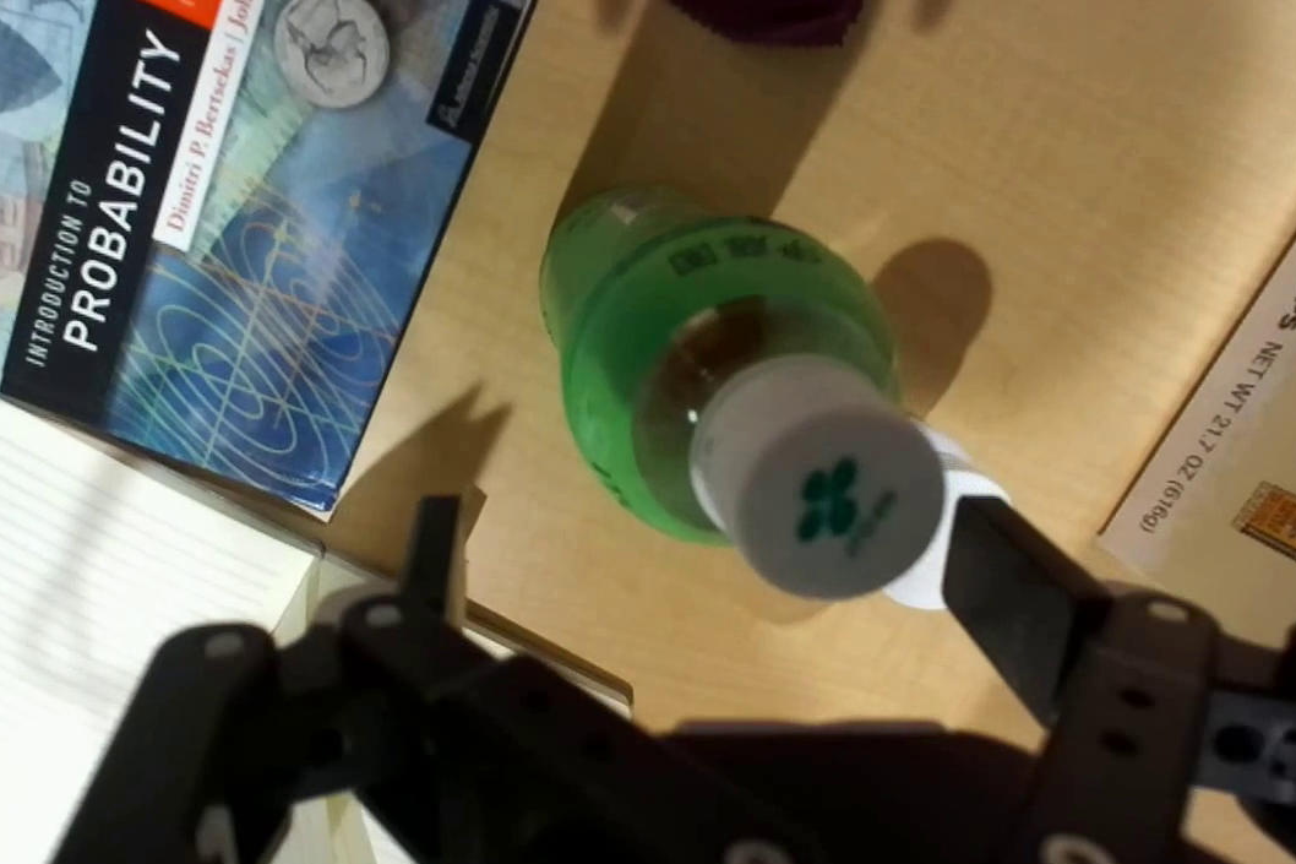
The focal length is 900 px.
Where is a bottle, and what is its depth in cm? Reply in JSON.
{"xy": [747, 439], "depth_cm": 12.4}
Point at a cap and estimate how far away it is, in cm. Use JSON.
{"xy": [817, 485], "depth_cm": 12.0}
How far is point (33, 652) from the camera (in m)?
0.340
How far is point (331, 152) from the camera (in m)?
0.270
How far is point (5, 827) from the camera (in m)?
0.363
